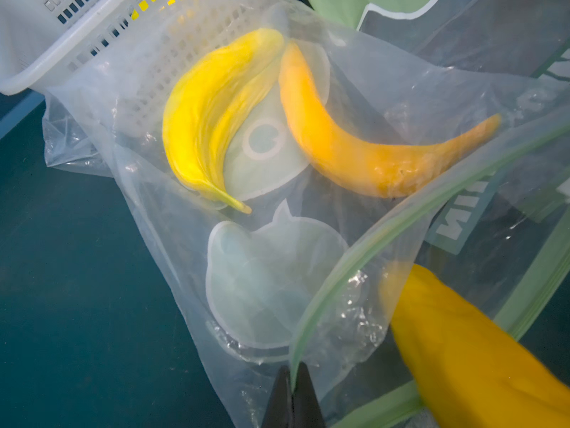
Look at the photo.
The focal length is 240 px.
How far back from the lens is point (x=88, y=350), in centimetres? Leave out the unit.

20.3

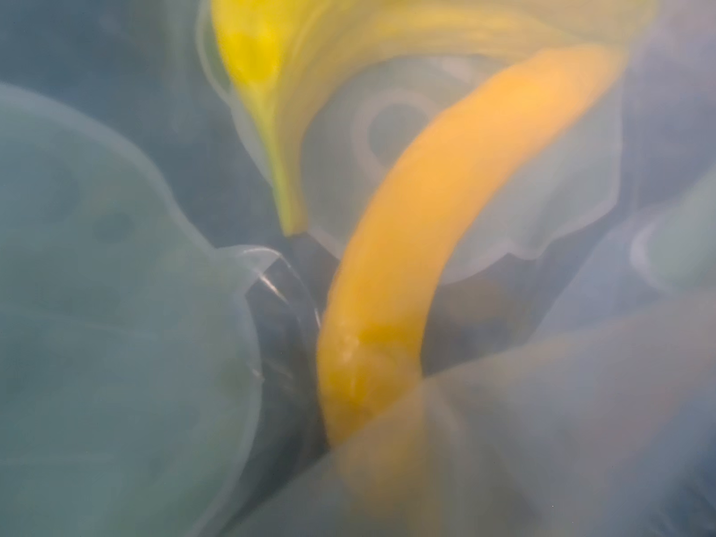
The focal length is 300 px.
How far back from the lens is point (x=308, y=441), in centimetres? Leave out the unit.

9.8

